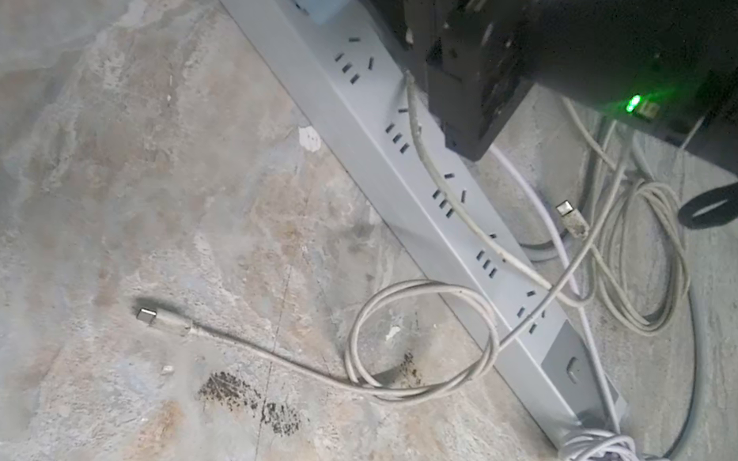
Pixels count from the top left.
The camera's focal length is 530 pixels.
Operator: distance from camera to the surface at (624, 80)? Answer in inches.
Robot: about 7.2 in
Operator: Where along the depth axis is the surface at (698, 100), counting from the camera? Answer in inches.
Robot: about 6.9 in
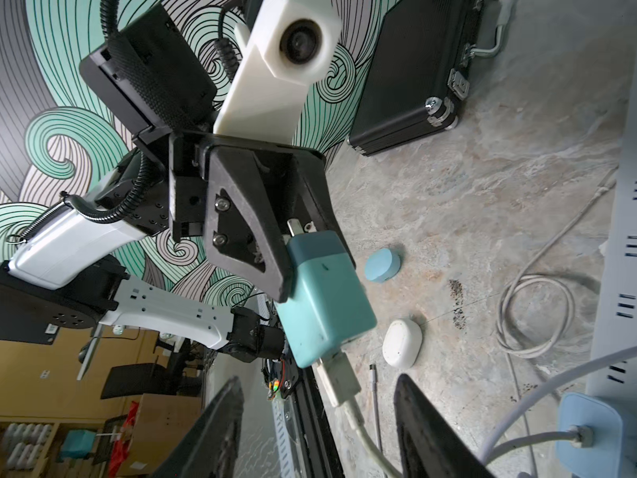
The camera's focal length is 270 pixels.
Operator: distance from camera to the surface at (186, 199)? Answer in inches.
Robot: about 6.2 in
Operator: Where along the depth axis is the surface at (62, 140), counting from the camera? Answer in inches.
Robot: about 22.1 in
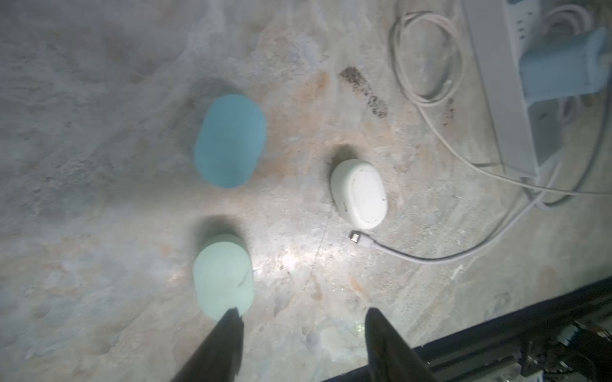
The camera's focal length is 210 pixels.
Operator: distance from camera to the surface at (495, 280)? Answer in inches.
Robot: about 11.3 in
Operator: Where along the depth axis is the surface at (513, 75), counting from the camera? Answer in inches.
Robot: about 8.0 in
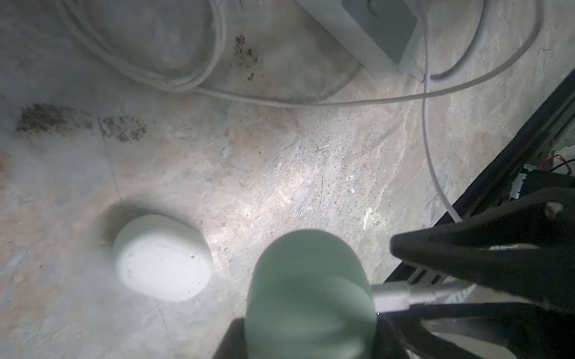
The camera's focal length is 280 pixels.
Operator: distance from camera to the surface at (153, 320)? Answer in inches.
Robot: about 8.0 in
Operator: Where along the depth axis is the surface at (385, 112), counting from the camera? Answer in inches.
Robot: about 10.0 in
